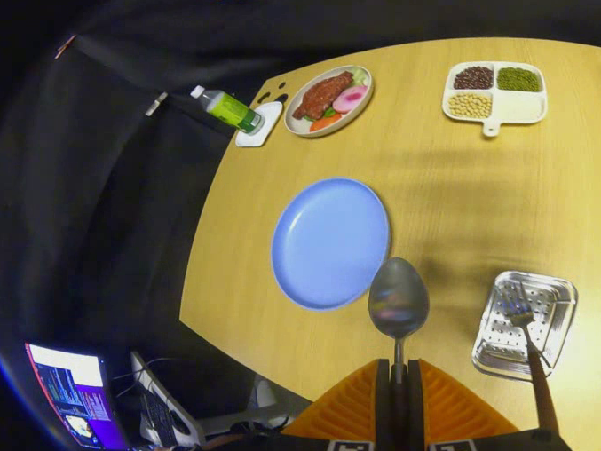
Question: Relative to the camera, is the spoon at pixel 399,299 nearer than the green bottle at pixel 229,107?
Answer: yes

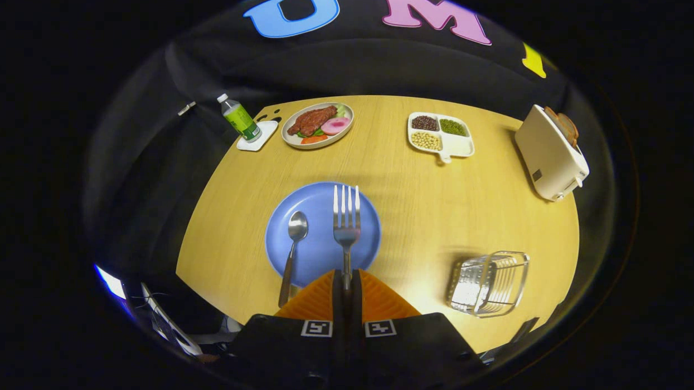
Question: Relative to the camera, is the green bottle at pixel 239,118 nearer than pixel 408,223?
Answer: no

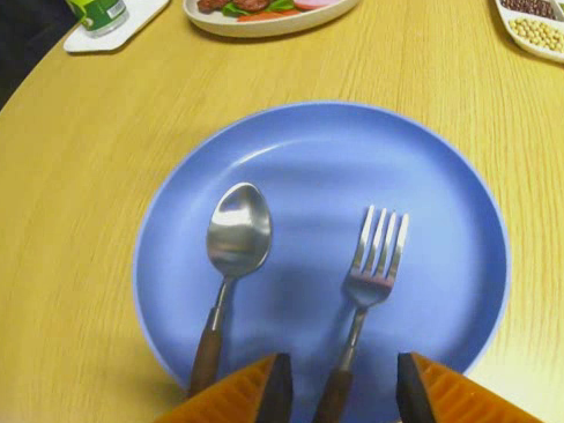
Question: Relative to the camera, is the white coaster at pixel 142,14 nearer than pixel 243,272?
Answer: no

